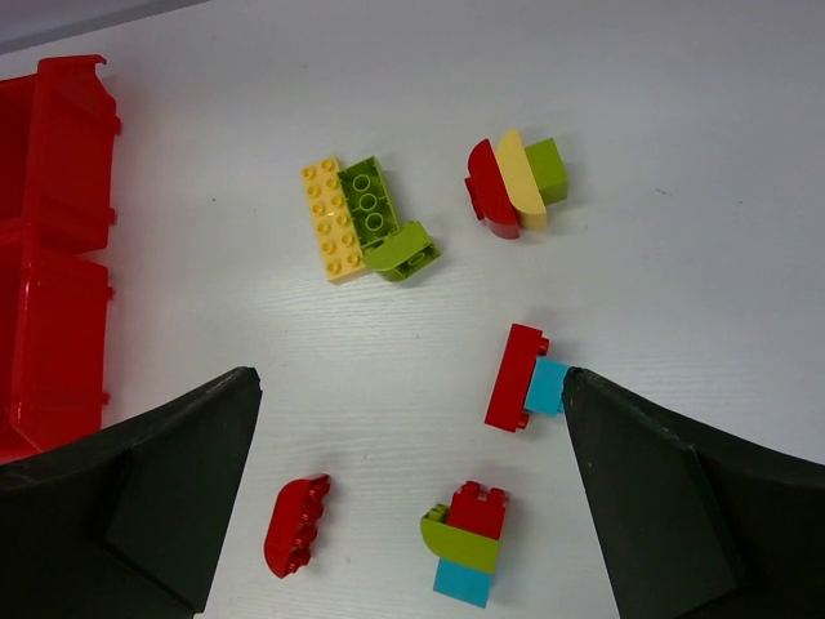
Projected onto the approach axis, the distance from the fingertips to the yellow lego @ (x=339, y=245) comes to 20 centimeters.
Distance from the claw tips to the lime-green lego @ (x=543, y=155) is estimated at 23 centimeters.
Measured from the fingertips, the red lego @ (x=299, y=506) is 21 centimeters away.
Measured left/right from the fingertips, the yellow lego @ (x=339, y=245) sits 5 centimeters left.
